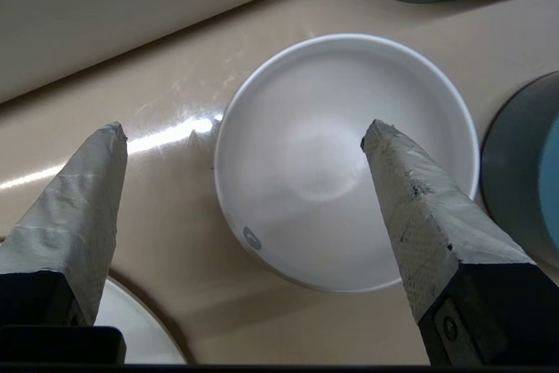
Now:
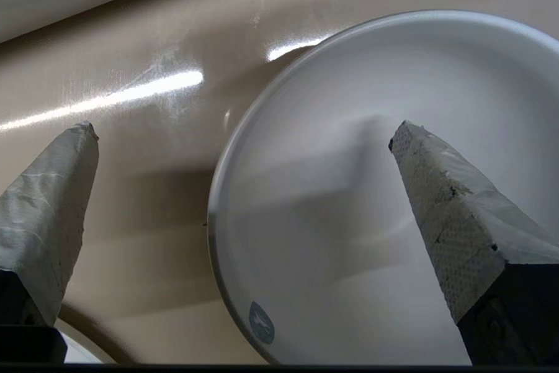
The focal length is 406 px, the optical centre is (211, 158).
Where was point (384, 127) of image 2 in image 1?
[335, 124]
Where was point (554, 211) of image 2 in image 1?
[444, 164]
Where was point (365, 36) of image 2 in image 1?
[306, 55]
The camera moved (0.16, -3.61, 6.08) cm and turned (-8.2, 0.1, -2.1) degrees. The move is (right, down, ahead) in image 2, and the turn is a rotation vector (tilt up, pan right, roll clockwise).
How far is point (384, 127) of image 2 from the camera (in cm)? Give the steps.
Same point in image 1: (335, 124)
Lens distortion: small
Corrected for the turn = (335, 124) rotated by (8.2, -0.1, 2.1) degrees = (339, 69)
Parallax in y = 69 - 127 = -58 px
Pixels from centre = 69 - 158 = -89 px
Depth = (focal length × move down - pixels from centre × move ahead) / parallax = (406 × (-3.61) - (-89) × 6.08) / (-58) = (-1465.66 - (-541.12)) / (-58) = -924.54 / (-58) = 15.9 cm
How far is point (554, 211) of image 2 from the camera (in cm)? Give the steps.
Same point in image 1: (444, 164)
Lens distortion: small
Corrected for the turn = (444, 164) rotated by (8.2, -0.1, 2.1) degrees = (445, 114)
Parallax in x = 445 - 554 = -109 px
Pixels from centre = 445 - 211 = 234 px
Depth = (focal length × move right - pixels from centre × move ahead) / parallax = (406 × 0.16 - 234 × 6.08) / (-109) = (64.96 - 1422.72) / (-109) = -1357.76 / (-109) = 12.5 cm
